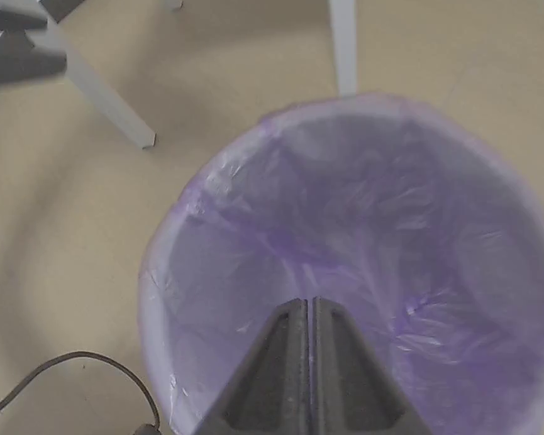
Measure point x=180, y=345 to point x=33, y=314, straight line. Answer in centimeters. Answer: Between point x=180, y=345 and point x=33, y=314, the distance is 46.8 centimetres.
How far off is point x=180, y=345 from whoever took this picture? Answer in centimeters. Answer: In camera coordinates, point x=180, y=345 has a depth of 18.6 centimetres.
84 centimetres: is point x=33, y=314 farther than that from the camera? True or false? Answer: false
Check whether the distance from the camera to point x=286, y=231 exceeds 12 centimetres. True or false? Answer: true
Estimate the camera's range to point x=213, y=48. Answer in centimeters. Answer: From the viewpoint of this photo, point x=213, y=48 is 56.7 centimetres away.
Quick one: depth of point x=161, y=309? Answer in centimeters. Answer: The camera sees point x=161, y=309 at a depth of 18.5 centimetres.
